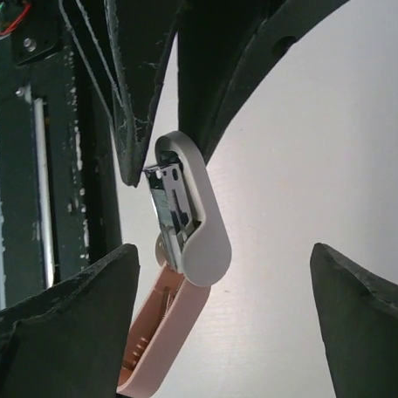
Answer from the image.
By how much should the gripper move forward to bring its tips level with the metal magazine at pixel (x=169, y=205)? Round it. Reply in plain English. About 0.02 metres, forward only.
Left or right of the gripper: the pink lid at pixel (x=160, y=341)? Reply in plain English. My answer: left.
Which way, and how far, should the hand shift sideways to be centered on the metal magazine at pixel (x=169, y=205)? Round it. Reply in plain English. 0.02 metres left, more or less.
